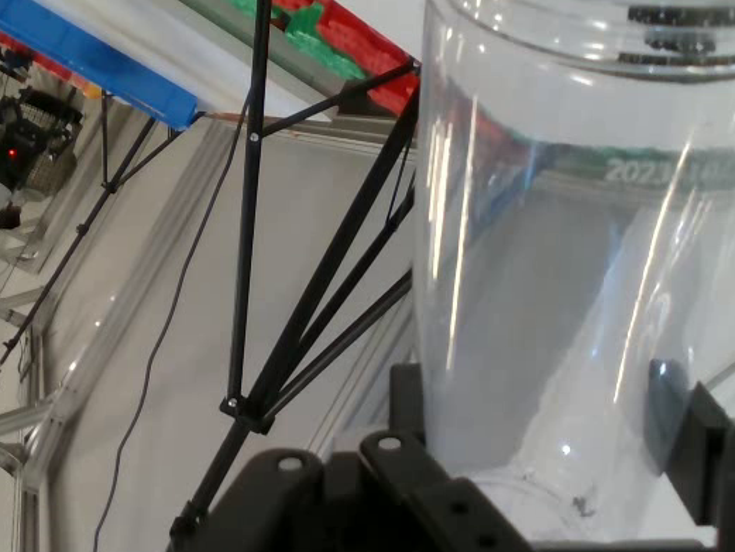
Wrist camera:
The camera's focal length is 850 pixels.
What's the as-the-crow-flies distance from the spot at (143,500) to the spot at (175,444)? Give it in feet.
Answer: 0.5 feet
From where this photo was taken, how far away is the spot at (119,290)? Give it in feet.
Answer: 9.5 feet
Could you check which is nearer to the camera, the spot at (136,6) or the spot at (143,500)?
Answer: the spot at (136,6)
